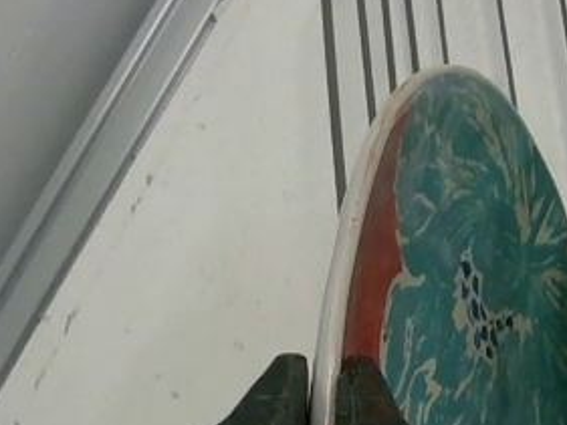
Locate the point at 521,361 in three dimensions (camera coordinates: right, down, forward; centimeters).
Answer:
(6.9, 4.3, 22.1)

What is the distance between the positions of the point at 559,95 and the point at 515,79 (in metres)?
0.02

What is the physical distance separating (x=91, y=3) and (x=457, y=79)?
0.35 meters

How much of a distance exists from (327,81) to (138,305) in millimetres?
160

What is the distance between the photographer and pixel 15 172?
50.1 cm

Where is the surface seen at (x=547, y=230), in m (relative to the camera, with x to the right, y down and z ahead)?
(0.085, 0.006, 0.248)

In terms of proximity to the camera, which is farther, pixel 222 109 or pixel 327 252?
pixel 222 109

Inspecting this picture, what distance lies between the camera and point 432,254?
187 mm

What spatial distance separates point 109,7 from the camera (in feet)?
1.67

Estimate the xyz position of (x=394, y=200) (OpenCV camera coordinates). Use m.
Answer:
(0.024, -0.002, 0.168)

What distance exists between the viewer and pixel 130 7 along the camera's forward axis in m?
0.52

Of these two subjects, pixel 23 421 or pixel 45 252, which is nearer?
pixel 23 421

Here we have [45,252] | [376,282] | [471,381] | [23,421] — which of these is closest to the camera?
[376,282]

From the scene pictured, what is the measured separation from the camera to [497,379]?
8.16 inches

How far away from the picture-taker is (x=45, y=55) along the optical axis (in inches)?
19.10

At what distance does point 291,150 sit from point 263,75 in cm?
4.9

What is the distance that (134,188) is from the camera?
46.2 cm

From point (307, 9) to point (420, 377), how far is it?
317mm

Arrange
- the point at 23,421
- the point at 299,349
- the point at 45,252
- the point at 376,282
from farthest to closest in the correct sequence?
the point at 45,252 > the point at 23,421 > the point at 299,349 > the point at 376,282

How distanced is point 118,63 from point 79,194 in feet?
0.33

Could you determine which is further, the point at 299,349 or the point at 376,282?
the point at 299,349

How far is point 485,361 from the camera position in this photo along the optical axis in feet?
0.67

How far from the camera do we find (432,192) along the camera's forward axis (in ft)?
0.62
